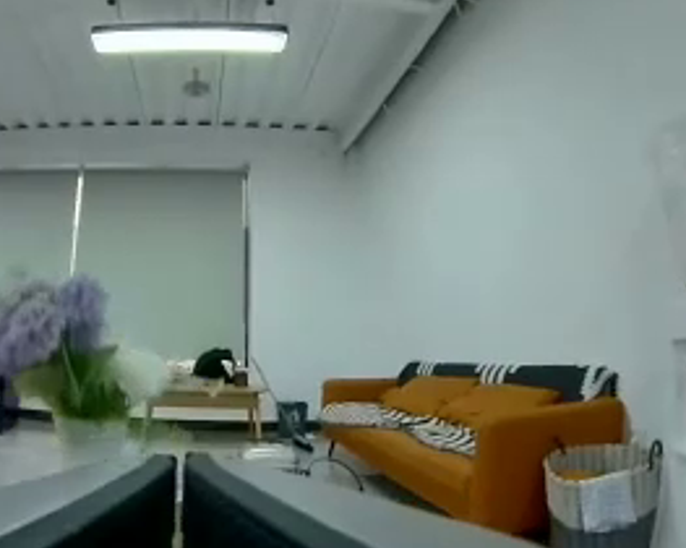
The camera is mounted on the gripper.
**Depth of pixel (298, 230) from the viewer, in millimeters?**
3632 millimeters

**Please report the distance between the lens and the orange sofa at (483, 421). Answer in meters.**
1.254 meters

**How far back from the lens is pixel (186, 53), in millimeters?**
2446 millimeters

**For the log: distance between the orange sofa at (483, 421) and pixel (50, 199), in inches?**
148.6 inches

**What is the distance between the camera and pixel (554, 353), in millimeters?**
1797 millimeters

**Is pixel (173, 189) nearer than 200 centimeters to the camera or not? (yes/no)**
No

